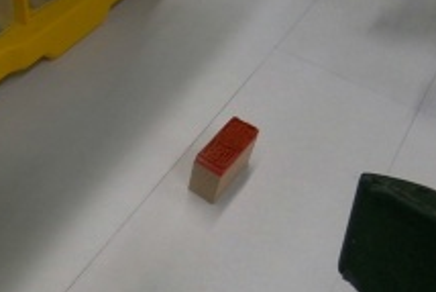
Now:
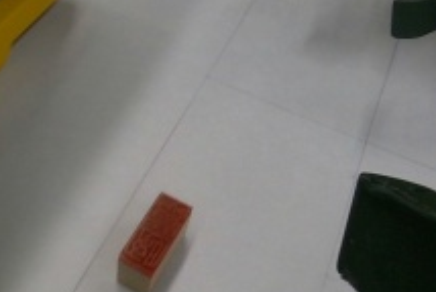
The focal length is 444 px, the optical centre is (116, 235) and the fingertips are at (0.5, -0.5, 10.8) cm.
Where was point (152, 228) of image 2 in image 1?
[225, 140]
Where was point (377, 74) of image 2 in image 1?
[435, 57]
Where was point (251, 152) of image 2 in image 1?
[312, 106]
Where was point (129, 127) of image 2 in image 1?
[206, 77]
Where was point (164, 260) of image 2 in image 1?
[233, 166]
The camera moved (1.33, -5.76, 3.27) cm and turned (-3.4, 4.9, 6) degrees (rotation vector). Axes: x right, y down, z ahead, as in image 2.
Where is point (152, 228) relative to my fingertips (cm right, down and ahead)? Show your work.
Match in image 1: (225, 140)
Lens distortion: small
Corrected for the turn = (225, 140) rotated by (3.4, -4.9, -6) degrees = (175, 105)
Shift in y = 105 − 228 = -123 px
Pixels from centre = 105 − 235 = -130 px
Depth = (focal length × move down − pixels from centre × move ahead) / shift = (444 × (-5.76) − (-130) × 3.27) / (-123) = (-2557.44 − (-425.1)) / (-123) = -2132.34 / (-123) = 17.3 cm
Right of the camera = (x − centre x) × depth / focal length = (152 − 116) × 17.3 / 444 = 1.4 cm
Down from the camera = (y − centre y) × depth / focal length = (228 − 235) × 17.3 / 444 = -0.3 cm
From the fingertips = (right, down, depth) − fingertips = (1.4, -0.3, 17.3) − (0.5, -0.5, 10.8) = (0.9, 0.2, 6.5) cm
Between the fingers? no
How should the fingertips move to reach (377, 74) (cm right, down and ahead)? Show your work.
Match in image 1: (435, 57)
Lens distortion: small
Corrected for the turn = (435, 57) rotated by (3.4, -4.9, -6) degrees = (368, 6)
Shift in y = 6 − 74 = -68 px
Pixels from centre = 6 − 235 = -229 px
Depth = (focal length × move down − pixels from centre × move ahead) / shift = (444 × (-5.76) − (-229) × 3.27) / (-68) = (-2557.44 − (-748.83)) / (-68) = -1808.61 / (-68) = 26.6 cm
Right of the camera ≈ 15.8 cm
Down from the camera ≈ -9.7 cm
From the fingertips = (right, down, depth) − fingertips = (15.8, -9.7, 26.6) − (0.5, -0.5, 10.8) = (15.3, -9.2, 15.8) cm
Between the fingers? no
